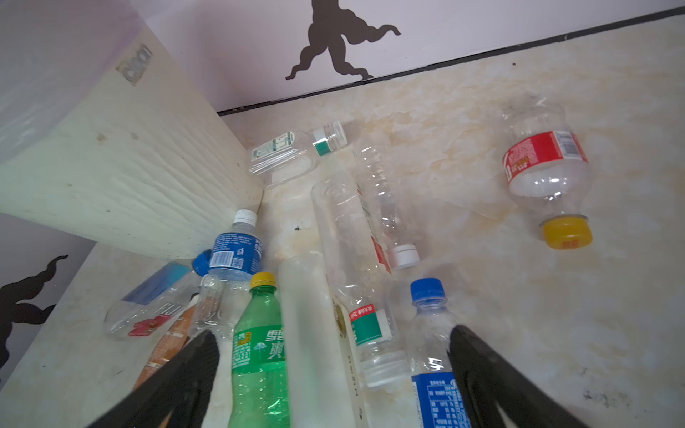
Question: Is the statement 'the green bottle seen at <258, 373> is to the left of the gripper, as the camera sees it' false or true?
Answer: True

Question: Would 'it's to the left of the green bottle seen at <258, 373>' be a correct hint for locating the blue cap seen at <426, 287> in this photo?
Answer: No

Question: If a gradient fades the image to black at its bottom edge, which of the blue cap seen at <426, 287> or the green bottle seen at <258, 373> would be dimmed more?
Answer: The green bottle

